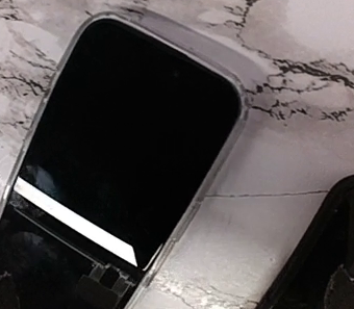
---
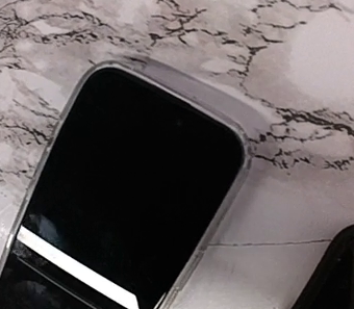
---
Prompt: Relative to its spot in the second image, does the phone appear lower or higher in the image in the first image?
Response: Higher.

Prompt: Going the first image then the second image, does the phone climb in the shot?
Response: No.

